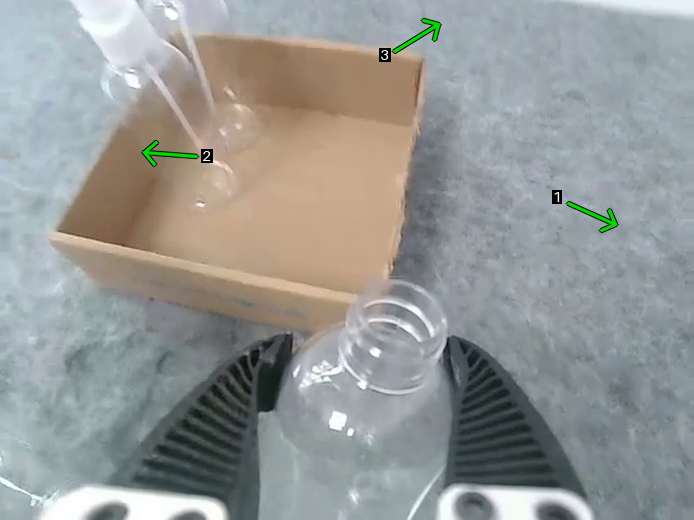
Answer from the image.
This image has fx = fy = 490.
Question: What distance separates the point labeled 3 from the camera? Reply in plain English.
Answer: It's 15.2 inches away.

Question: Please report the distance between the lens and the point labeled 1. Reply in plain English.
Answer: I'd say 11.4 inches.

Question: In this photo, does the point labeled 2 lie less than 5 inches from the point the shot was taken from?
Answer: No.

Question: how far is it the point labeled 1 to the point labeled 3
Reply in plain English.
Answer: Close to 8.3 inches.

